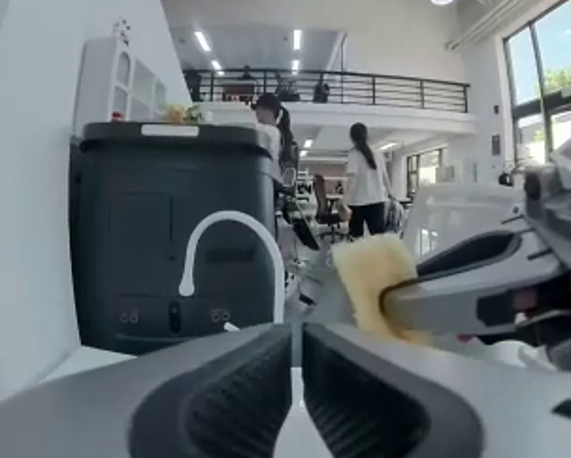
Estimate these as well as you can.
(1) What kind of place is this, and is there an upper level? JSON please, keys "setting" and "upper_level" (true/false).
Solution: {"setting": "indoor office or lab space", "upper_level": true}
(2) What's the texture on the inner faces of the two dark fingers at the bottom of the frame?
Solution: They have a ridged, grip-like texture.
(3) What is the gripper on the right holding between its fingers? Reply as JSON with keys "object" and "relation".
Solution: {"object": "yellow sponge", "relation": "between the right gripper's fingers"}
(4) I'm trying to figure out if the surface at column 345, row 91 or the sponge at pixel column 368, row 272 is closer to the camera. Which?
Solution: Pretty sure it's the sponge at pixel column 368, row 272.
